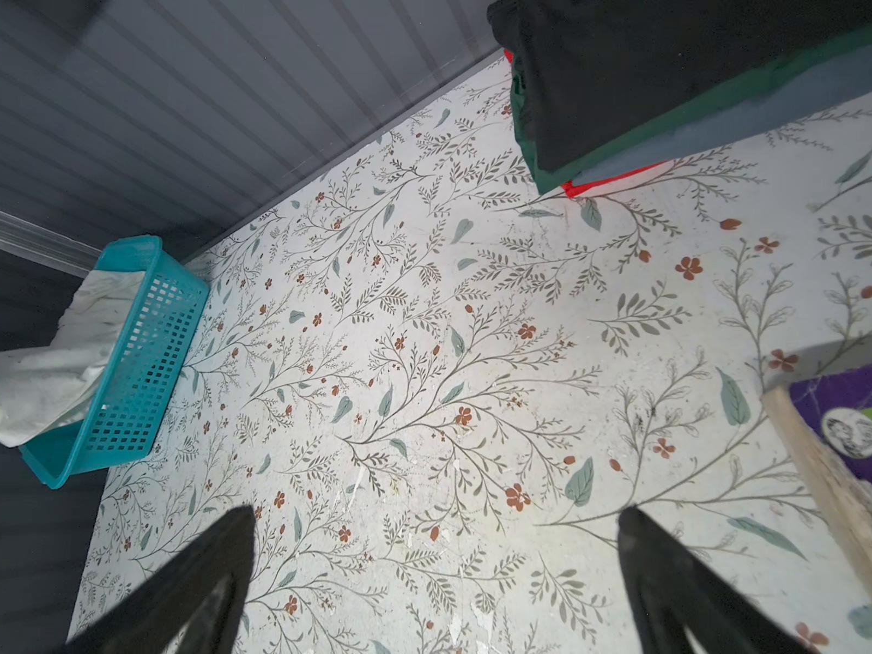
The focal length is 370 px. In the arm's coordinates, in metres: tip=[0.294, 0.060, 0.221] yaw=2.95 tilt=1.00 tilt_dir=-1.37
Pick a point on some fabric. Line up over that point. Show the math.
Fabric: at (867, 69)
Going straight down, the gripper lands at: (583, 507)
Offset right in the image: about 0.213 m
Offset up in the image: about 0.231 m
Image right, in the arm's axes = (cos(yaw), sin(yaw)) = (cos(2.95), sin(2.95)) = (-0.982, 0.190)
Image up, in the arm's axes = (-sin(yaw), cos(yaw)) = (-0.190, -0.982)
Move = offset right * image right + offset up * image up = 0.213 * (-0.982, 0.190) + 0.231 * (-0.190, -0.982) = (-0.253, -0.186) m
New position = tip + move = (0.294, 0.060) + (-0.253, -0.186) = (0.041, -0.126) m
Length of the move = sqrt((-0.253)^2 + (-0.186)^2) = 0.314 m
Lined up before the move (within 0.02 m)? 0.314 >= 0.02, so no
